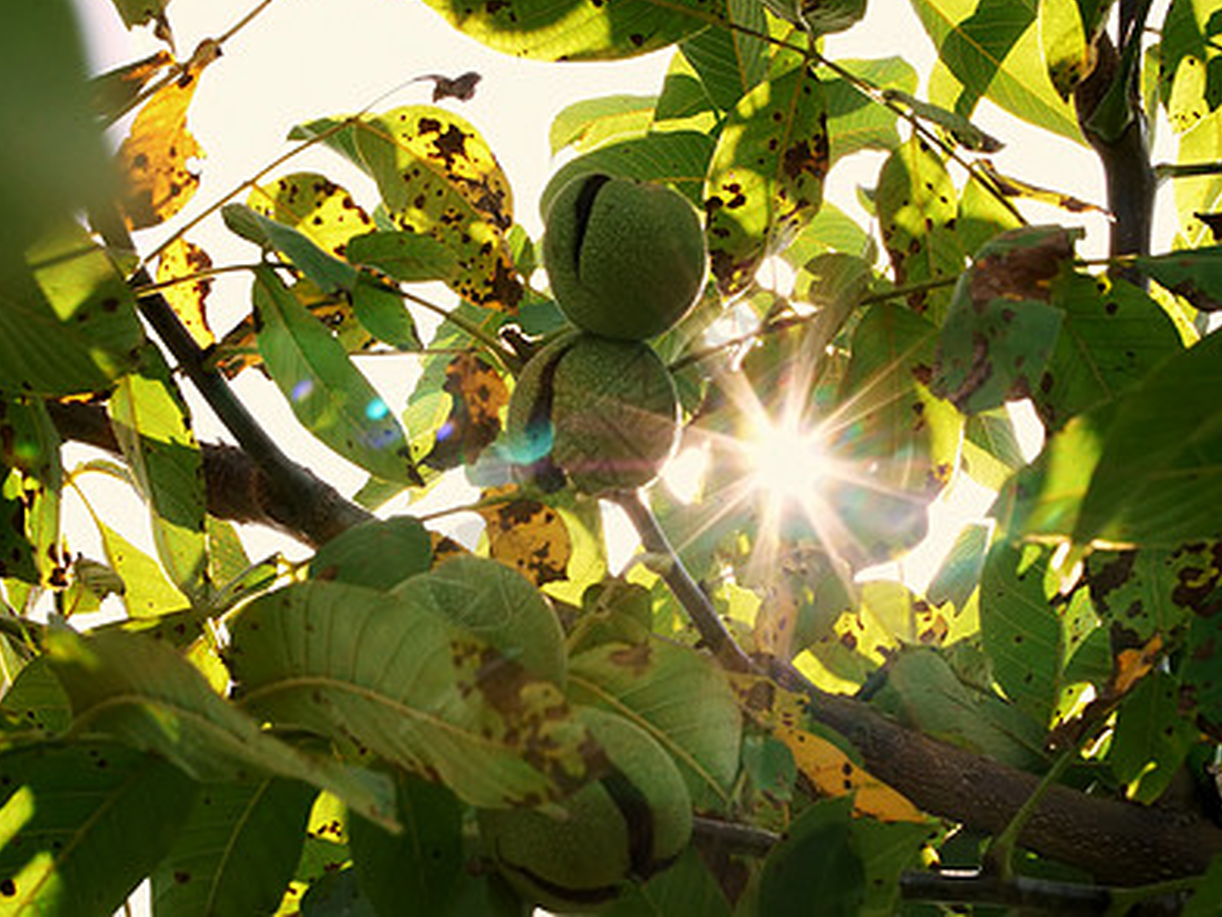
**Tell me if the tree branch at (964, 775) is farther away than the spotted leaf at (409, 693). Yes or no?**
yes

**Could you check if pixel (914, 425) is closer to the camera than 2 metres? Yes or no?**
yes

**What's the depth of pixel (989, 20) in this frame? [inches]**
27.7 inches

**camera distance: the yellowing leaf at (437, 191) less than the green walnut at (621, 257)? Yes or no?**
no

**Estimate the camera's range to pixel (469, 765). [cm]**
46.5 centimetres

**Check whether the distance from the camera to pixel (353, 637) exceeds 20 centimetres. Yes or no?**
yes

